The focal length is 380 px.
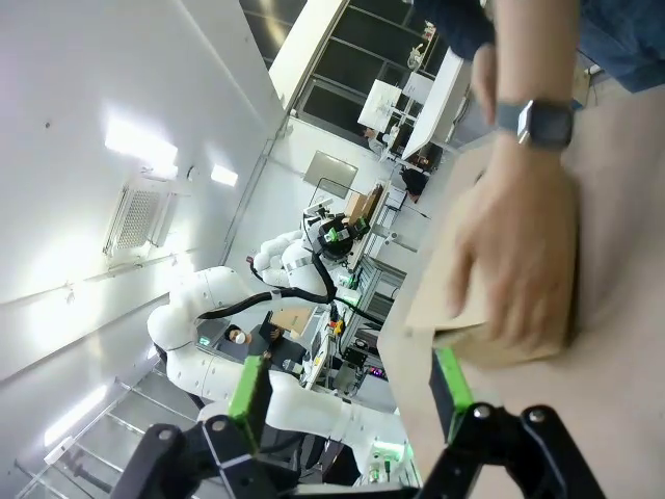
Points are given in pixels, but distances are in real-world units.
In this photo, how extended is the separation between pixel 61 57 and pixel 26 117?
331mm

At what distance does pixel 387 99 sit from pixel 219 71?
226.8cm

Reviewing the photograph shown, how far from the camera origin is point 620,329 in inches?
10.29

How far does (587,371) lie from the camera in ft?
0.93

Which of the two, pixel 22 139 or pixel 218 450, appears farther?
pixel 22 139

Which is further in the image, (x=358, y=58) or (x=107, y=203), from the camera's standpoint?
(x=358, y=58)

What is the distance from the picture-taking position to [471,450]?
0.08m

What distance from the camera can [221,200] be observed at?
15.674 ft

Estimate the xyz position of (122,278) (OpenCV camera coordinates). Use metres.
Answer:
(-1.802, 0.188, 2.836)

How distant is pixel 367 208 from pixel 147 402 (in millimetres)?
3040

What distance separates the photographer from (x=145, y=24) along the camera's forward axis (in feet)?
5.63

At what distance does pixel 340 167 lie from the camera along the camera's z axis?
5.92m

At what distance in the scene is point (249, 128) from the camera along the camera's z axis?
178.38 inches

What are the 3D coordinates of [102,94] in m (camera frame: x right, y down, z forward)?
(-1.313, -0.920, 1.700)

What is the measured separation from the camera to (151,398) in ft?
11.47

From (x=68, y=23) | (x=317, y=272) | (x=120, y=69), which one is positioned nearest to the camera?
(x=317, y=272)

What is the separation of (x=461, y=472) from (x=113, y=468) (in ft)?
10.97

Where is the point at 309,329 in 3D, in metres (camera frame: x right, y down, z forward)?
(-0.222, 0.665, 3.351)

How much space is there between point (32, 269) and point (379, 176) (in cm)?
511.4

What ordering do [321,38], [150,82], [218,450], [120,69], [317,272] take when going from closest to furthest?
[218,450] → [317,272] → [120,69] → [150,82] → [321,38]

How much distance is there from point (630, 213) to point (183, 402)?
427.0 centimetres

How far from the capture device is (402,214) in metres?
5.33
